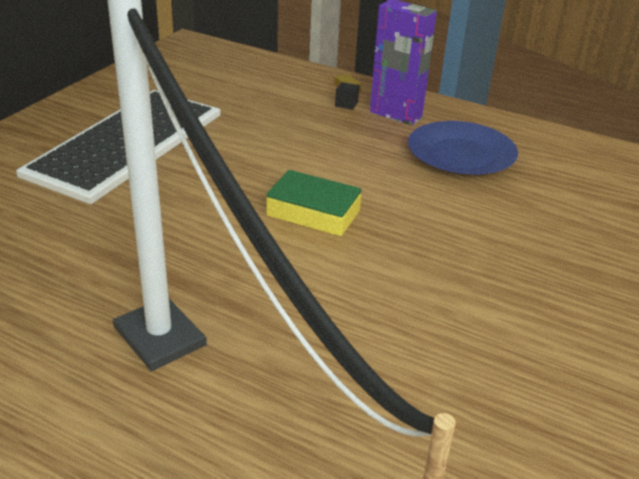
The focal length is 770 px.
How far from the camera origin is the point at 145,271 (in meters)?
0.744

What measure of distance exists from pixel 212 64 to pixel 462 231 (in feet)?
2.044

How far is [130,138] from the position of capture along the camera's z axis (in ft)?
2.161

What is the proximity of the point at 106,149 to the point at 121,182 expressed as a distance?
7.5cm

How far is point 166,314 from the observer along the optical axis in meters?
0.784

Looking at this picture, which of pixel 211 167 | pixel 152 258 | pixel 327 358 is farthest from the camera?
pixel 327 358

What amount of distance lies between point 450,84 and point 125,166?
1468 mm

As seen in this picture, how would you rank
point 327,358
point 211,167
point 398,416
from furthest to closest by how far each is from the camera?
point 327,358 → point 211,167 → point 398,416

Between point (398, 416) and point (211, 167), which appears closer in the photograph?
point (398, 416)

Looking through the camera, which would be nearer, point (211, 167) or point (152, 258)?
point (211, 167)

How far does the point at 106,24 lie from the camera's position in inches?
55.98

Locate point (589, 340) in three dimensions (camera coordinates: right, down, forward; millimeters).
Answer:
(289, 109, 837)

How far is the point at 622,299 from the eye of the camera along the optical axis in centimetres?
89.6

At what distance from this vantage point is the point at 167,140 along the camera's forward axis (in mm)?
1126

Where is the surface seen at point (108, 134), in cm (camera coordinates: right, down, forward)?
(-30.9, -15.4, 112.6)

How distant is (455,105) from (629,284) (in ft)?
1.576

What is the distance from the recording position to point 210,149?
0.568 m

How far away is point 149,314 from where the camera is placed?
77.6cm

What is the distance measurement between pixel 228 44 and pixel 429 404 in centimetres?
93.1

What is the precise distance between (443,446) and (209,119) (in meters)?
0.837

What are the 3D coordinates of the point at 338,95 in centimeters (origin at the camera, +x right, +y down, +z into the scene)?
(3.0, -23.3, 125.4)

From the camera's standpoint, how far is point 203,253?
932 mm
